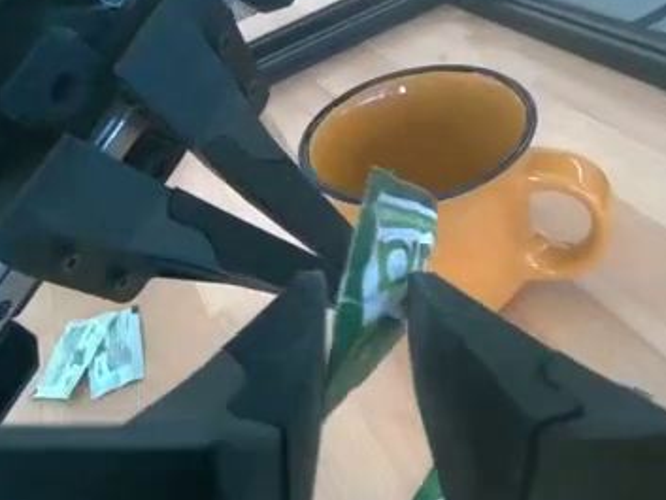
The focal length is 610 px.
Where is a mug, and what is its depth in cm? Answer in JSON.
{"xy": [432, 123], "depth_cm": 32.4}
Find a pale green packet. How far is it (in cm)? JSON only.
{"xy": [399, 214], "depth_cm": 11.6}
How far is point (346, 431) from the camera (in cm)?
28.4
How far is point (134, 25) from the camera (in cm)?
14.6
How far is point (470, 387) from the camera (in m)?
0.080
